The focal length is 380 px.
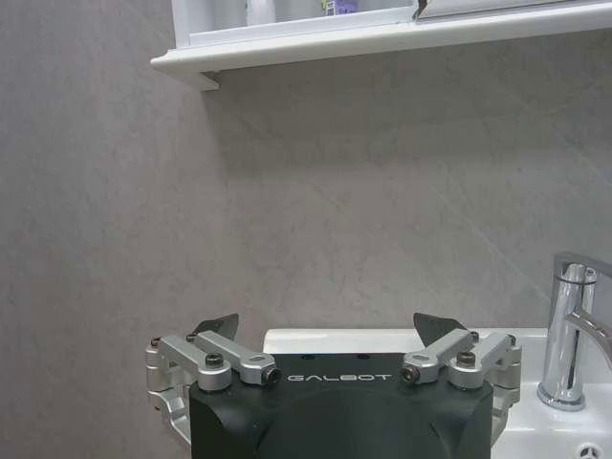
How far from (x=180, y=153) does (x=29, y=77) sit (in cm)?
27.8

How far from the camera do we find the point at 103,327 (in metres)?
0.65

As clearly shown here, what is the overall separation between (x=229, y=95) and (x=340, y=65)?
16.5 centimetres

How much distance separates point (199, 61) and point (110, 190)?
287mm

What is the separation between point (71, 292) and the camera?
0.65m

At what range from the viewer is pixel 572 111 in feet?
1.57

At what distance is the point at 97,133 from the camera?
1.930 ft

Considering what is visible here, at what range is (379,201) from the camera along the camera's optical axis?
535 mm

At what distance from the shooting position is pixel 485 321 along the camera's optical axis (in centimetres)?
54.1

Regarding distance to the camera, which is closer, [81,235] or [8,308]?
[81,235]

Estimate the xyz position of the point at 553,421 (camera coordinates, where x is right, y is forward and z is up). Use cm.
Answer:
(29.4, 44.7, -22.4)

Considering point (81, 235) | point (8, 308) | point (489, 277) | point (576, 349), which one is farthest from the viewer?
point (8, 308)

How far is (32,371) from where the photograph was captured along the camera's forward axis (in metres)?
0.69

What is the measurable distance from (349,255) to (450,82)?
271mm

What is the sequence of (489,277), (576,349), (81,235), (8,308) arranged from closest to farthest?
(576,349) → (489,277) → (81,235) → (8,308)

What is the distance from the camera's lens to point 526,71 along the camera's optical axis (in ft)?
1.57

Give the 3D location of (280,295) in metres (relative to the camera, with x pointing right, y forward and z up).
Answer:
(-0.042, 0.584, -0.094)

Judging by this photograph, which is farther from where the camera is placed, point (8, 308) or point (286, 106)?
point (8, 308)

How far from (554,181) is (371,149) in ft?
0.80

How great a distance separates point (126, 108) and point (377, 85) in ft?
1.24

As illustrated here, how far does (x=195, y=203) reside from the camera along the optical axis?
1.904 feet

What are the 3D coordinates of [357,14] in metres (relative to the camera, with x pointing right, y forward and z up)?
(0.054, 0.407, 0.238)

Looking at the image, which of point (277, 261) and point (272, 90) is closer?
point (272, 90)
